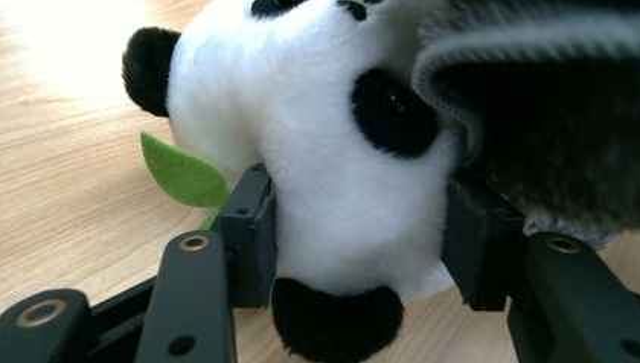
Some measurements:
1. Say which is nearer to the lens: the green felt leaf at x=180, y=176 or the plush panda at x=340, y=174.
The plush panda.
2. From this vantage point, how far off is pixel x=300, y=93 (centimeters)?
8.4 cm.
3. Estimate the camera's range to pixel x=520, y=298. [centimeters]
6.5 cm.
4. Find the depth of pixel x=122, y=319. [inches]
2.6 in.
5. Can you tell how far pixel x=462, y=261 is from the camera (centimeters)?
7.5 cm.
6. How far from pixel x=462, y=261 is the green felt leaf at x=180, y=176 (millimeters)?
88 mm.
